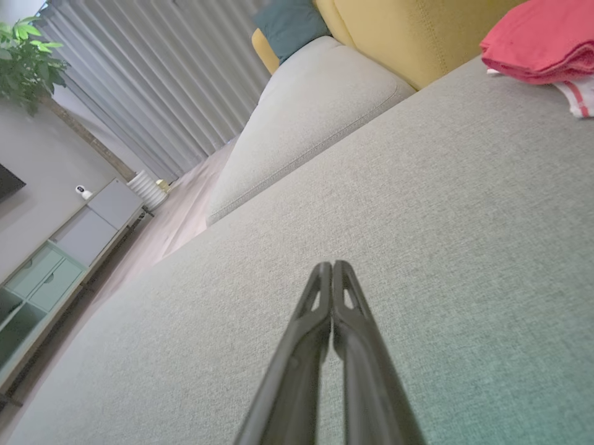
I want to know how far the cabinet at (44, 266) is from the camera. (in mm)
2158 millimeters
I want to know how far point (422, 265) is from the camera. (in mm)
177 millimeters
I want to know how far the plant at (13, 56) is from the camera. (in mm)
2742 millimeters
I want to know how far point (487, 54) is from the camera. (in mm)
247 millimeters
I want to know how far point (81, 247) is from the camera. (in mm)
2461 millimeters
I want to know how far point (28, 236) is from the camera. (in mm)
2447 millimeters
